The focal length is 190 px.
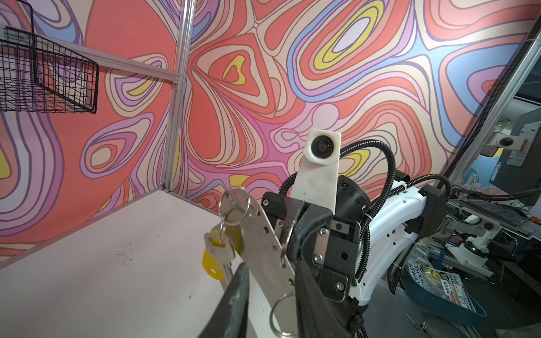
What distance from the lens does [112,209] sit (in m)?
0.661

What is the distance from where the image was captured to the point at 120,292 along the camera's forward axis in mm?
440

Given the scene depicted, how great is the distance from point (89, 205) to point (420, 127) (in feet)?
3.563

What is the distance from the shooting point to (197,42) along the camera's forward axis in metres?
0.721

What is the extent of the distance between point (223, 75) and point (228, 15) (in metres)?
0.190

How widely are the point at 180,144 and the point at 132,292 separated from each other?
1.789 ft

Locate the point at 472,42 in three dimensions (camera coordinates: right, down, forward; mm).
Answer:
(569, -327, 535)

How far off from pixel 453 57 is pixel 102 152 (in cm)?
109.0

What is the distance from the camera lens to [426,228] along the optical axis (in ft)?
1.214

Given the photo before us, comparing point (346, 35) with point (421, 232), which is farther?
point (346, 35)

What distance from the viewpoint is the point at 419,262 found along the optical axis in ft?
2.841

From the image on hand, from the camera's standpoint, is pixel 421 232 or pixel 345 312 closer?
pixel 421 232

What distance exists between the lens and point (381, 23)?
1.875 ft

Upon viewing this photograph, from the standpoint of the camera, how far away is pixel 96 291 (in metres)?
0.429

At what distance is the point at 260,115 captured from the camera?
0.724m

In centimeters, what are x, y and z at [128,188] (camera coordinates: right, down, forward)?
(-54.5, 8.1, 71.7)

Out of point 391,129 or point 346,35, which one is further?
point 391,129

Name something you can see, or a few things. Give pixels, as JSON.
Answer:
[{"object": "empty wire ring", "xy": [271, 313]}]
